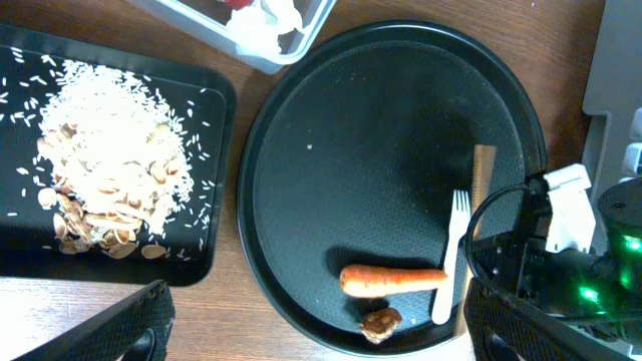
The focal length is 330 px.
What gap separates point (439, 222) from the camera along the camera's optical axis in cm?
38.0

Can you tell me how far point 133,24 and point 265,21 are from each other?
12.1cm

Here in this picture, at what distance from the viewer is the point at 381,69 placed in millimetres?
345

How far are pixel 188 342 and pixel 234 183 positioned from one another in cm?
16.8

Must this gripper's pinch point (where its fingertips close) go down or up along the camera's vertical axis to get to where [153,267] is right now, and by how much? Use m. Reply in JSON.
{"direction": "down", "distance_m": 0.044}

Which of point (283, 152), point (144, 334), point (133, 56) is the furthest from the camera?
point (283, 152)

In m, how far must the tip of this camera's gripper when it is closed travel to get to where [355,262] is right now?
0.272

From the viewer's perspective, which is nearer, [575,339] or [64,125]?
[575,339]

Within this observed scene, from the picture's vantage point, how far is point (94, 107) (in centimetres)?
28.2

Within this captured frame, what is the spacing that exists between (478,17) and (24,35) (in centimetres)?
43.8

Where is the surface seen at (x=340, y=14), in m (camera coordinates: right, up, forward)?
(0.019, 0.171, 0.332)

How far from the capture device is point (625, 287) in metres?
0.221

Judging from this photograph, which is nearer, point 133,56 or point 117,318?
point 117,318

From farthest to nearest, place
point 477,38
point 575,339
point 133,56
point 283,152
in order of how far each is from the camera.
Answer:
point 477,38, point 283,152, point 133,56, point 575,339

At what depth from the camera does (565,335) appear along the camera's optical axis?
0.202ft

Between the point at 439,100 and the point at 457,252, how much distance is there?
0.586 feet

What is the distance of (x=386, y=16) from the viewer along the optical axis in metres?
0.345

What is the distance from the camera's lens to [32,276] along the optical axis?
0.820ft

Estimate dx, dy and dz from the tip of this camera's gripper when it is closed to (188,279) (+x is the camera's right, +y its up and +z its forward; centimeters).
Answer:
(-11.7, -5.3, 19.1)

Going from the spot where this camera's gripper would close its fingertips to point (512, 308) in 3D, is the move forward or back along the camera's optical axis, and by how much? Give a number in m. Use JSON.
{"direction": "back", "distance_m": 0.021}

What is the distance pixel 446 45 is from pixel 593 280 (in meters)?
0.259

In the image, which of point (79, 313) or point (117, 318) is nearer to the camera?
point (117, 318)

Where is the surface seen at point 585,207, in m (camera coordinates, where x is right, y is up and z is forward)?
(0.237, -0.023, 0.290)

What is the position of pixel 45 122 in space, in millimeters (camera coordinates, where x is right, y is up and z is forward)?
(-235, 50, 274)

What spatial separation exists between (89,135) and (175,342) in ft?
0.697

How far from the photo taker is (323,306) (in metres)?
0.355

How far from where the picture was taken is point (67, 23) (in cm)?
27.6
